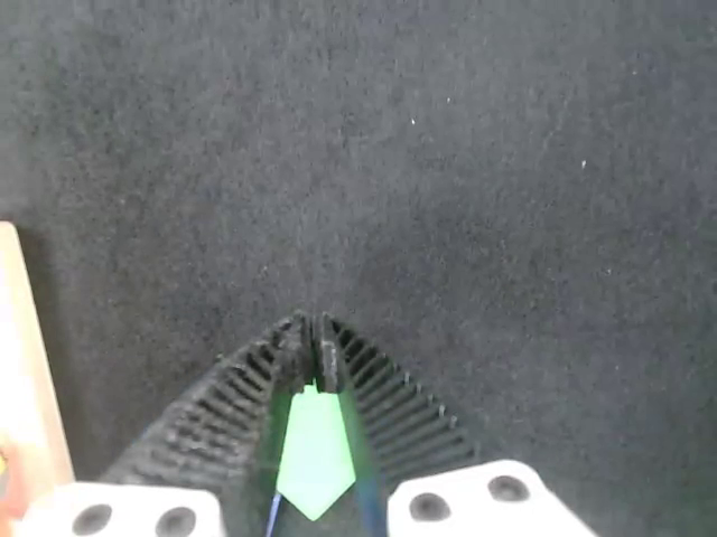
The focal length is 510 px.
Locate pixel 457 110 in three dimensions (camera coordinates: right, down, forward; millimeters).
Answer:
(29, -41, 138)

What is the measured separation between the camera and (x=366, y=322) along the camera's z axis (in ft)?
0.47

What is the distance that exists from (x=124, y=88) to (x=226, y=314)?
2.68 inches

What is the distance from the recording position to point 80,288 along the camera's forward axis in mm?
146

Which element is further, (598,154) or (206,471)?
(598,154)

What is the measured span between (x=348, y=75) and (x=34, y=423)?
5.15 inches

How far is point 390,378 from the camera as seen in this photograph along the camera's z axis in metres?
0.10

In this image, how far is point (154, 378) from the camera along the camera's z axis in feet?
0.49

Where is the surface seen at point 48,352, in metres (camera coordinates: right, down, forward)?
(-0.088, 0.027, 0.149)

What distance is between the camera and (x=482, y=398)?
0.478 feet

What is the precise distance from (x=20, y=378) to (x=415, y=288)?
11.3 cm

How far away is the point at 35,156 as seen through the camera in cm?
14.2

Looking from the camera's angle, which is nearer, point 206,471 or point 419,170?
point 206,471

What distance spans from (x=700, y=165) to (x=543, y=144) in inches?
1.69

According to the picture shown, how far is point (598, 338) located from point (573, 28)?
84 mm

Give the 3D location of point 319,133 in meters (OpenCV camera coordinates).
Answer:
(-0.009, -0.035, 0.140)

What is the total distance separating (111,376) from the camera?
149 mm

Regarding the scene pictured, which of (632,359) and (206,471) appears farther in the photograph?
(632,359)

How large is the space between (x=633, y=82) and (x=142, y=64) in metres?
0.13

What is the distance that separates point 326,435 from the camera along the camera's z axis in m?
0.14

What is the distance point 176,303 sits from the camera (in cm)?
14.6
